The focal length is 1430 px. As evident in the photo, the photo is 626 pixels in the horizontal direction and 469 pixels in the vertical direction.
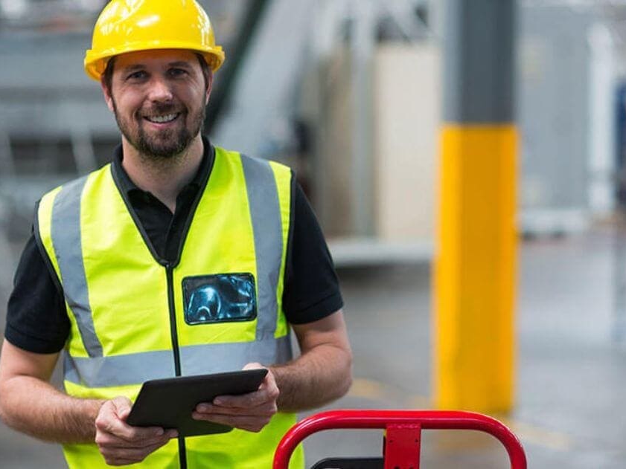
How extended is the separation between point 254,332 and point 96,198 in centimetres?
49

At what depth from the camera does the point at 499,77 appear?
9075 millimetres

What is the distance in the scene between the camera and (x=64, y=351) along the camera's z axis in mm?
3511

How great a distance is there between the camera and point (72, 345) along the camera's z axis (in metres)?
3.38

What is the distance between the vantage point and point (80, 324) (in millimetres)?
3289

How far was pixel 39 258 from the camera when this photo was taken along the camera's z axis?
330 centimetres

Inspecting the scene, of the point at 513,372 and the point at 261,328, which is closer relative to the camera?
the point at 261,328

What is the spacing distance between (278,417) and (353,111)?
13109 mm

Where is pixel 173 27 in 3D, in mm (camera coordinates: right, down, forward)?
(-316, -470, 3248)

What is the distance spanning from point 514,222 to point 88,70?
619 centimetres

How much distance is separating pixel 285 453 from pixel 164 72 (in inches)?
36.1

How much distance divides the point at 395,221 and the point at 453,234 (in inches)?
291

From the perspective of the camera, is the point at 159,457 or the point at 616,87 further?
the point at 616,87

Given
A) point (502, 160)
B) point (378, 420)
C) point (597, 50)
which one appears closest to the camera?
point (378, 420)

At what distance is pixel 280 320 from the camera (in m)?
3.39

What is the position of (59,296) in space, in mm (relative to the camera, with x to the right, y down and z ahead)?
(-583, 144, 3296)

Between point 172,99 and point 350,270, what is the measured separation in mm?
13891

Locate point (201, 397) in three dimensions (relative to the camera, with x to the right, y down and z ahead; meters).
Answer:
(-0.22, 0.33, 2.88)

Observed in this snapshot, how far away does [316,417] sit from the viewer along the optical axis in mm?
2969

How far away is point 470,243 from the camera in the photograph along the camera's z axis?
9.12 m

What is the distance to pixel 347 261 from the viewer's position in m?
16.4

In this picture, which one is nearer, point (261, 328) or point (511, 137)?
point (261, 328)

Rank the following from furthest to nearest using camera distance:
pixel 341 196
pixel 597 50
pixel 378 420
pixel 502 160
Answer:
pixel 597 50, pixel 341 196, pixel 502 160, pixel 378 420
